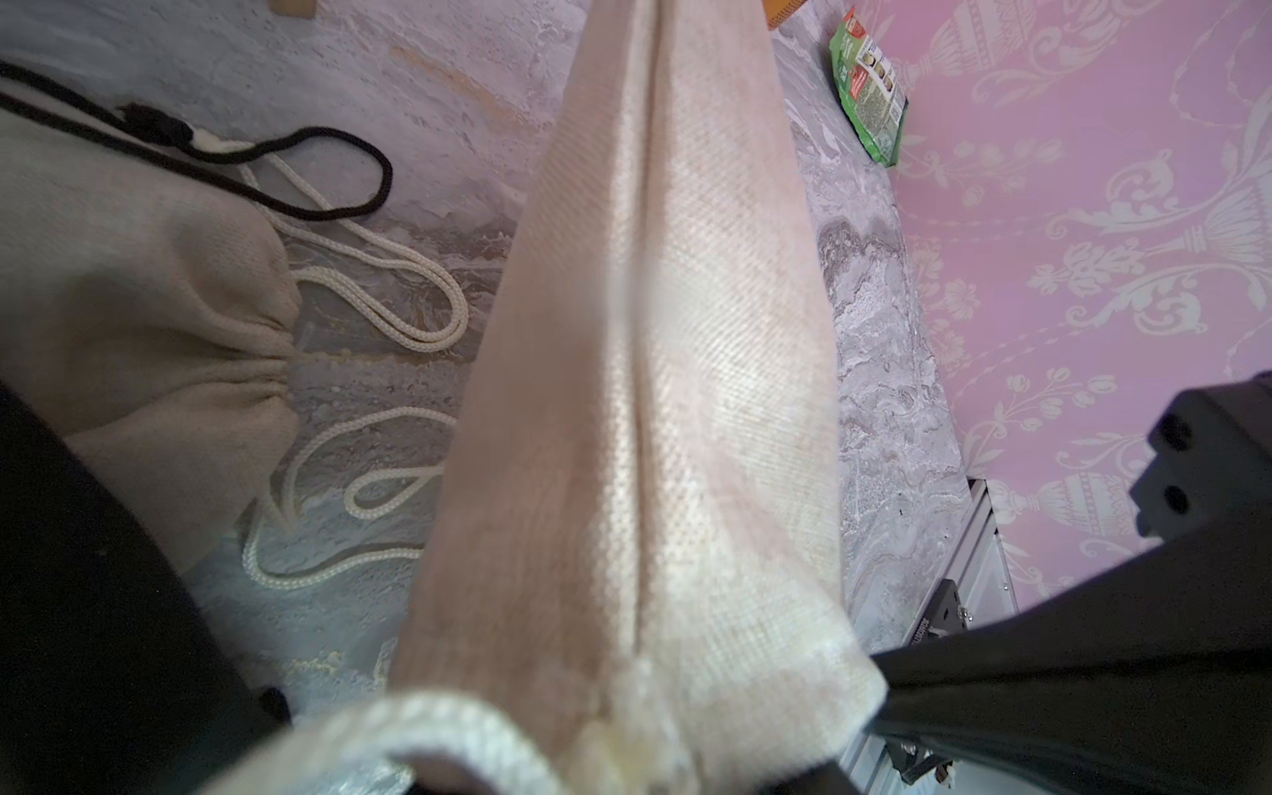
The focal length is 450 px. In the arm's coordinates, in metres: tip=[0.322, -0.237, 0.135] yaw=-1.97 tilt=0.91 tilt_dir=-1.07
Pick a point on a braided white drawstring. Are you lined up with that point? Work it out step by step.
Braided white drawstring: pixel (421, 340)
Where the gripper would land if lowered vertically: (451, 567)
Error right in the picture ≈ -0.020 m
Error up in the picture ≈ 0.088 m
Picture right, in the arm's axes = (cos(yaw), sin(yaw)) = (cos(-1.97), sin(-1.97)) = (-0.389, -0.921)
Picture up, in the arm's axes = (-sin(yaw), cos(yaw)) = (0.921, -0.389)
Move = error right × picture right + error up × picture up = -0.020 × (-0.389, -0.921) + 0.088 × (0.921, -0.389) = (0.089, -0.016) m
Target = tip + move = (0.322, -0.237) + (0.089, -0.016) = (0.411, -0.253) m
Distance to move = √(0.089² + (-0.016)²) = 0.090 m
Lined up (within 0.02 m)? 0.090 ≥ 0.02, so no
